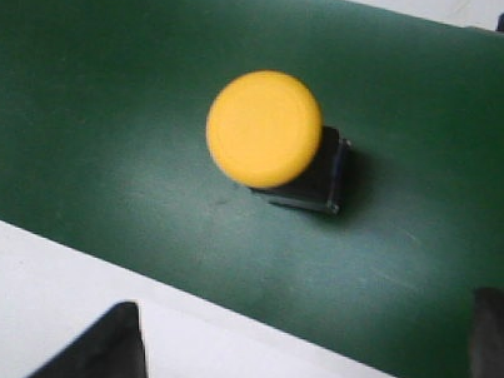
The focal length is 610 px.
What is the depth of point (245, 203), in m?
0.268
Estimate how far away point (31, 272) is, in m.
0.360
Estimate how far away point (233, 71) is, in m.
0.283
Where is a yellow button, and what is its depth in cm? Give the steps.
Pixel: (264, 117)
Endpoints: (223, 170), (306, 87)
Size in the image = sqrt((306 - 223)^2 + (170 - 87)^2) = 117 px
Actual size: about 3.5 cm
Depth = focal length * actual size / size in the image = 610 * 3.5 / 117 = 18.2 cm
